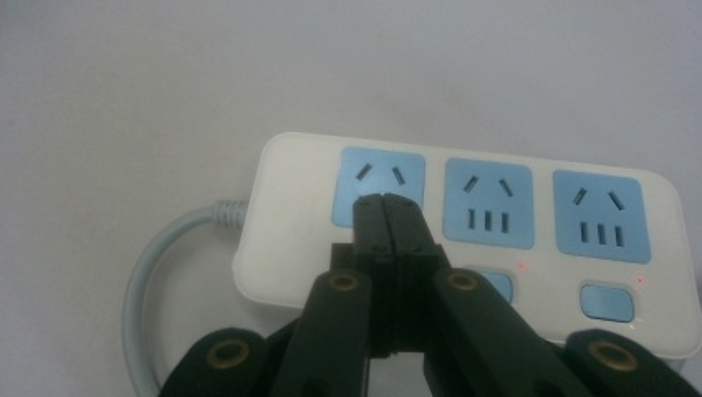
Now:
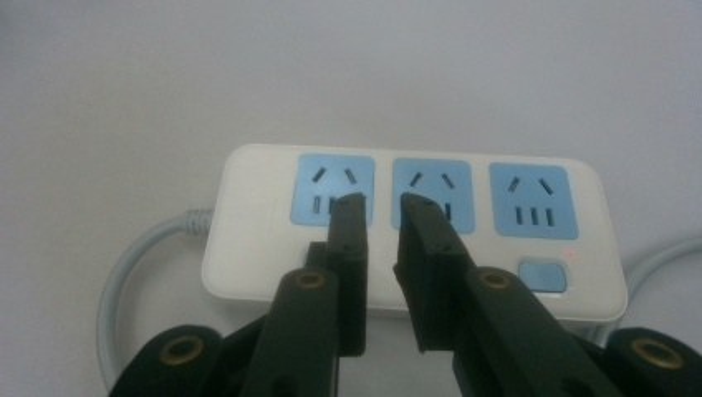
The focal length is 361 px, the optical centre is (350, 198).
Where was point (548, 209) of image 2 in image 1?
[618, 227]
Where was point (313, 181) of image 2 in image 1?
[357, 178]
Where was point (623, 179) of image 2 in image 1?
[694, 192]
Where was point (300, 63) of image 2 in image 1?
[340, 40]
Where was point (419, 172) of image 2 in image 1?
[475, 176]
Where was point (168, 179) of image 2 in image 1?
[196, 162]
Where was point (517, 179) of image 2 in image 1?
[583, 190]
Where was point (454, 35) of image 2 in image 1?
[512, 16]
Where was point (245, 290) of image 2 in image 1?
[281, 295]
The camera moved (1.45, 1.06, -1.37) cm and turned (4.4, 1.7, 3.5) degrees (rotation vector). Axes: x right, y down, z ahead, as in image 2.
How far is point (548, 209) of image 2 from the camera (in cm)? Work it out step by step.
In image 1: (618, 227)
Lens distortion: small
Without the rotation = (618, 227) rotated by (-4.4, -1.7, -3.5) degrees = (606, 238)
Disparity in x = 606 - 548 = 58 px
Pixels from centre = 606 - 350 = 256 px
Depth = (focal length * move right - pixels from centre * move ahead) / disparity = (361 * 1.45 - 256 * (-1.37)) / 58 = (523.45 - (-350.72)) / 58 = 874.17 / 58 = 15.1 cm
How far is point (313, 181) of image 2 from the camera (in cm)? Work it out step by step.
In image 1: (357, 178)
Lens distortion: small
Without the rotation = (357, 178) rotated by (-4.4, -1.7, -3.5) degrees = (346, 206)
Disparity in x = 346 - 313 = 33 px
Pixels from centre = 346 - 350 = -4 px
Depth = (focal length * move right - pixels from centre * move ahead) / disparity = (361 * 1.45 - (-4) * (-1.37)) / 33 = (523.45 - 5.48) / 33 = 517.97 / 33 = 15.7 cm
